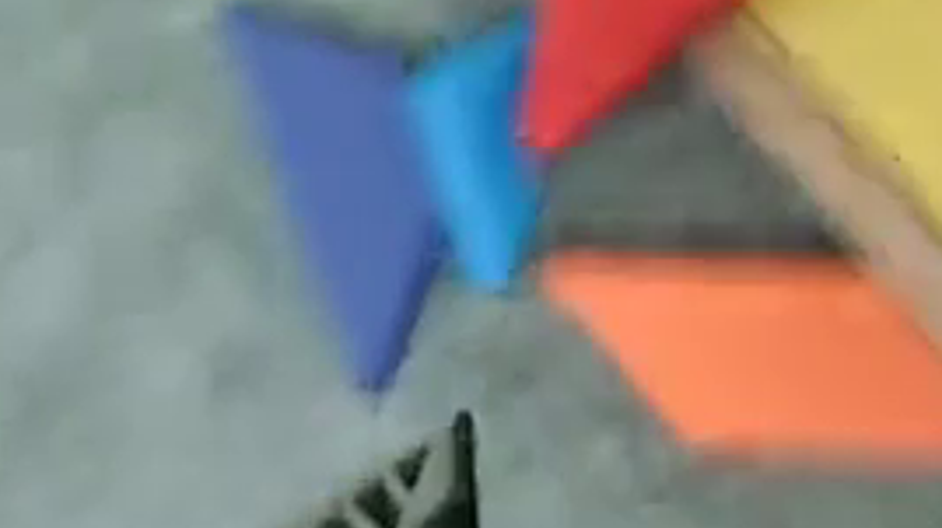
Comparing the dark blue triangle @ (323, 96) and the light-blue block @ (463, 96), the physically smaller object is the light-blue block.
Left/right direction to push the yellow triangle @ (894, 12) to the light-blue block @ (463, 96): left.
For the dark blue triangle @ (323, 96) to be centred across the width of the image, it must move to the right.
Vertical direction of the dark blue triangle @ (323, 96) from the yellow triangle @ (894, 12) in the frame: down
